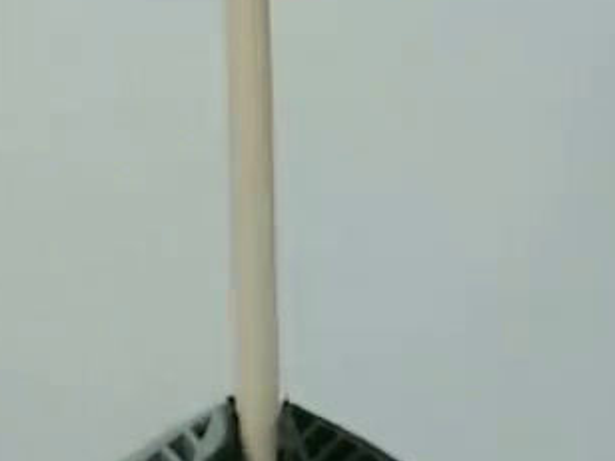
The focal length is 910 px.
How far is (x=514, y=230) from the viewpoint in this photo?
436 millimetres

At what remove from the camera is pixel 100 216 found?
0.48 metres

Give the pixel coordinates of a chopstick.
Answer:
[252, 138]

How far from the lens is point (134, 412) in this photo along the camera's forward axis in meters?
0.49

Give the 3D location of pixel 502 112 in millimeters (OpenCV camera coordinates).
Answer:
(92, -56, 430)

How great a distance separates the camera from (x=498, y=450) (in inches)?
17.84

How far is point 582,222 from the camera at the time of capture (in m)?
0.43

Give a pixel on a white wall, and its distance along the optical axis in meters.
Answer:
(598, 178), 0.424 meters

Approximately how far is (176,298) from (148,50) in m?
0.13

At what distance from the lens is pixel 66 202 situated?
0.48 m

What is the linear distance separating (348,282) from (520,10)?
154 mm

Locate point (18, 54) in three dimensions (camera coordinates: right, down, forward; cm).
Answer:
(-15.0, -9.1, 47.9)

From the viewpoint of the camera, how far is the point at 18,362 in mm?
503

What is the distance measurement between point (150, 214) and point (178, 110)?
0.06 m

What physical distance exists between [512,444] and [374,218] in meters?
0.13

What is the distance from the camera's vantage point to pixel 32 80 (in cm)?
47.9
